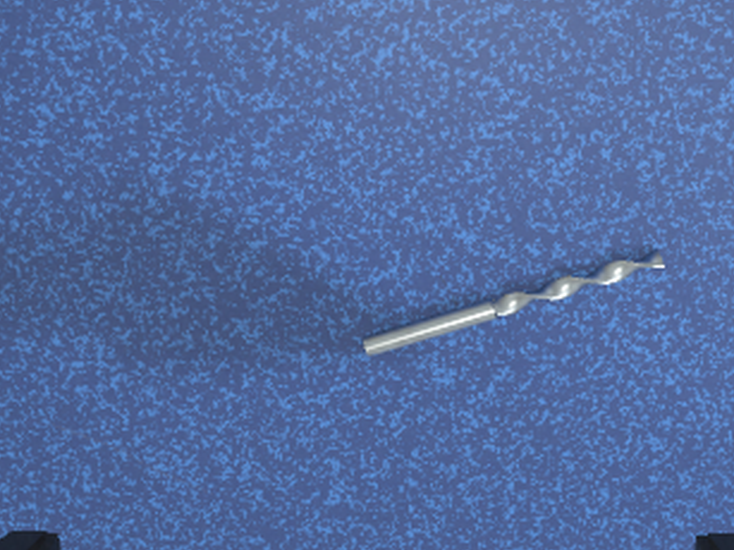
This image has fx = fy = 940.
The surface at (77, 300) sits 7.7 inches from the camera.
The surface at (400, 159) sits 7.1 inches from the camera.
The surface at (37, 197) sits 7.4 inches from the camera.
The surface at (553, 170) sits 7.0 inches from the camera.
The surface at (53, 529) sits 8.6 inches from the camera.
The surface at (649, 536) sits 8.3 inches from the camera.
